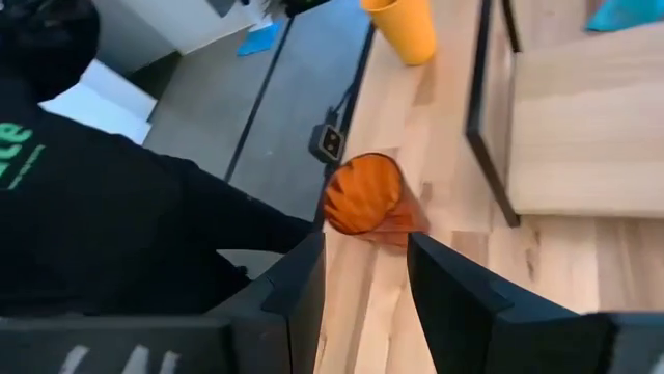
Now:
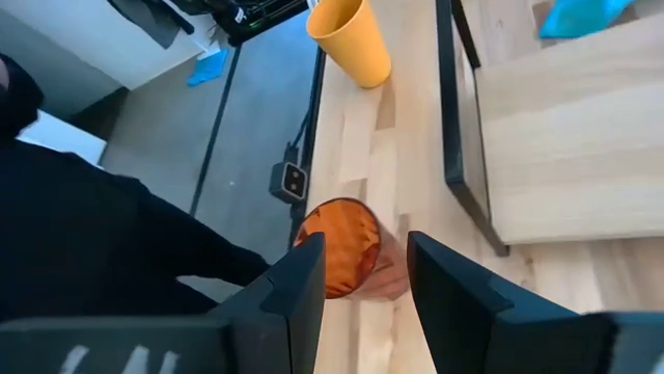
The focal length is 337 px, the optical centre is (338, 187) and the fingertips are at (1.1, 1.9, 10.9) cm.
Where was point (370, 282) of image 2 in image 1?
[390, 226]
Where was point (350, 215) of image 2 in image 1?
[379, 171]
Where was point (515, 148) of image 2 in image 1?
[541, 128]
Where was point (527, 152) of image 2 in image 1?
[552, 132]
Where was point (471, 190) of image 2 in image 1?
[489, 151]
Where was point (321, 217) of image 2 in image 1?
[352, 170]
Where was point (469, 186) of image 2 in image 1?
[486, 142]
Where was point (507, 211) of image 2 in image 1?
[523, 184]
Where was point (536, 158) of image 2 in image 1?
[560, 139]
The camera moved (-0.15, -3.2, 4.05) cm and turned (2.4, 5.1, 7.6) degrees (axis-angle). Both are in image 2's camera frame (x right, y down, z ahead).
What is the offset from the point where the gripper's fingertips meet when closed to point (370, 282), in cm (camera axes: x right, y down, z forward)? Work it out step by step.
Same point in image 1: (390, 226)
Lens distortion: small
Corrected for the turn = (390, 226) rotated by (-2.4, -5.1, -7.6) degrees = (365, 235)
Parallax in y = 235 - 282 = -47 px
Pixels from centre = 235 - 187 = 48 px
Depth = (focal length × move down - pixels from centre × move ahead) / parallax = (337 × (-3.2) - 48 × 4.05) / (-47) = (-1078.4 - 194.4) / (-47) = -1272.8 / (-47) = 27.1 cm
Right of the camera = (x - centre x) × depth / focal length = (370 - 338) × 27.1 / 337 = 2.6 cm
Down from the camera = (y - centre y) × depth / focal length = (282 - 187) × 27.1 / 337 = 7.6 cm
Offset = (right, down, depth) - fingertips = (2.6, 7.6, 27.1) - (1.1, 1.9, 10.9) = (1.5, 5.7, 16.2) cm
If I closed now, would that point be between the fingertips? no
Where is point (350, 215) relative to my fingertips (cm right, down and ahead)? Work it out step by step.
Same point in image 1: (379, 171)
Lens distortion: small
Corrected for the turn = (379, 171) rotated by (-2.4, -5.1, -7.6) degrees = (347, 182)
Parallax in y = 182 - 215 = -33 px
Pixels from centre = 182 - 187 = -5 px
Depth = (focal length × move down - pixels from centre × move ahead) / parallax = (337 × (-3.2) - (-5) × 4.05) / (-33) = (-1078.4 - (-20.25)) / (-33) = -1058.15 / (-33) = 32.1 cm
Right of the camera = (x - centre x) × depth / focal length = (350 - 338) × 32.1 / 337 = 1.1 cm
Down from the camera = (y - centre y) × depth / focal length = (215 - 187) × 32.1 / 337 = 2.7 cm
Offset = (right, down, depth) - fingertips = (1.1, 2.7, 32.1) - (1.1, 1.9, 10.9) = (0.0, 0.8, 21.2) cm
If I closed now, would that point be between the fingertips? no
